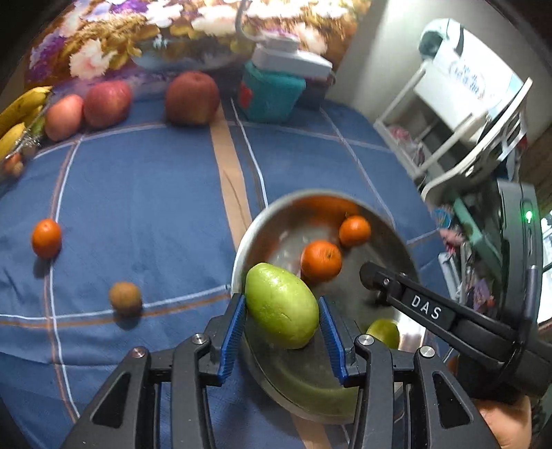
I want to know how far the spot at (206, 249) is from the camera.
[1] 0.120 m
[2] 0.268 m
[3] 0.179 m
[3] 0.179 m
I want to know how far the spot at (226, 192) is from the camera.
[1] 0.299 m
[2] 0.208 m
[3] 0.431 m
[2] 0.208 m
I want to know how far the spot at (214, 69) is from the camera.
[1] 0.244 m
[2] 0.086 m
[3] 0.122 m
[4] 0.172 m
[1] 0.244 m
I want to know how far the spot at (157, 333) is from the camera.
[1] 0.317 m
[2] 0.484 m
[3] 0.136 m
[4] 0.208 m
[3] 0.136 m
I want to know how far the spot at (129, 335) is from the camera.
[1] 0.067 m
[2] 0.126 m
[2] 0.126 m
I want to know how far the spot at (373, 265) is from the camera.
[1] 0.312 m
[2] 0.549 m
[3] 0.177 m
[3] 0.177 m
